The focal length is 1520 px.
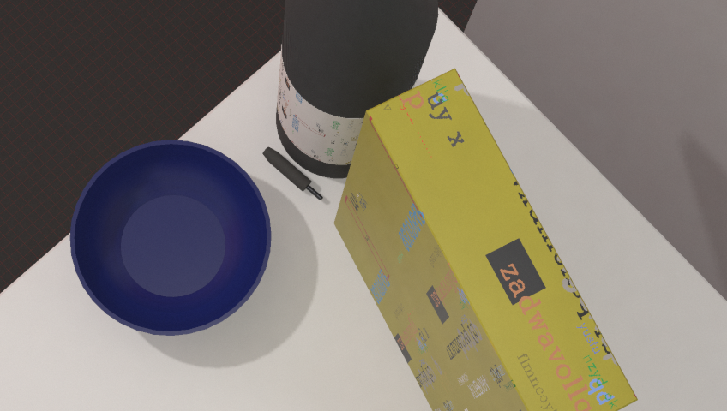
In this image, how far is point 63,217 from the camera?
5.779ft

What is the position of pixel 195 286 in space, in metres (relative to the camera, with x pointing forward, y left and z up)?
(1.059, 0.117, -0.056)

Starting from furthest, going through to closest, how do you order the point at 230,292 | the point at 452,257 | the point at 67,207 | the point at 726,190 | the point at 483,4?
the point at 67,207 → the point at 483,4 → the point at 726,190 → the point at 230,292 → the point at 452,257

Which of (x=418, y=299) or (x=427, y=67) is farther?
(x=427, y=67)

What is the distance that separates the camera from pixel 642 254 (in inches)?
43.06

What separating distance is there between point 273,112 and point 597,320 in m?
0.275

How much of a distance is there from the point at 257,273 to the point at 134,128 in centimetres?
79.5

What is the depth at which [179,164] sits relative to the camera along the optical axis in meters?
1.062

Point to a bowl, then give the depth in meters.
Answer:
(171, 237), 1.065 meters

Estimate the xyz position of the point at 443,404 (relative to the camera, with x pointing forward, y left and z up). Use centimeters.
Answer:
(100.1, -5.3, -13.1)

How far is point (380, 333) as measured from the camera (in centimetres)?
106.6

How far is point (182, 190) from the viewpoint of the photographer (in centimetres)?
107.1

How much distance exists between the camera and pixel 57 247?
1062 millimetres

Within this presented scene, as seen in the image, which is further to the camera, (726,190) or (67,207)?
(67,207)

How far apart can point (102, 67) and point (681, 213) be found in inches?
27.42

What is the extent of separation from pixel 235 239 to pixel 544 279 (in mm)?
330

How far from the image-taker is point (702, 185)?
1525mm

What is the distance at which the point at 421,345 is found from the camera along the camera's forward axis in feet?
3.205
